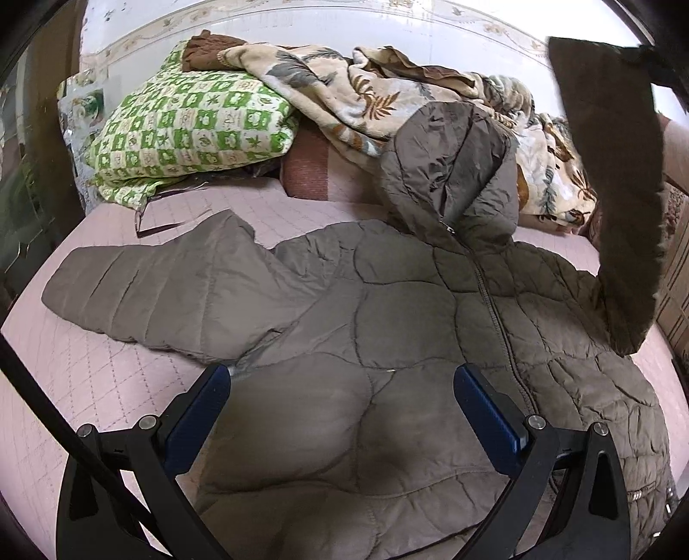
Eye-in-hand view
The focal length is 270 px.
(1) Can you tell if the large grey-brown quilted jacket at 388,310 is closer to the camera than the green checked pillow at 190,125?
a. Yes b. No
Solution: a
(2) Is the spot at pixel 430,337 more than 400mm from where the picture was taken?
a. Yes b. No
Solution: b
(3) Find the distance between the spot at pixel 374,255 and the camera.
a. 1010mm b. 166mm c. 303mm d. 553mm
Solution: c
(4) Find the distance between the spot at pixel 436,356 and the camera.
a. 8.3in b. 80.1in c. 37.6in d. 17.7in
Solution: a
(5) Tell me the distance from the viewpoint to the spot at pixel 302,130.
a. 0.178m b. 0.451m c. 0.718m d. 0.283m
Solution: b
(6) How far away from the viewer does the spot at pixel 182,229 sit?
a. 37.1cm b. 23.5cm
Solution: a
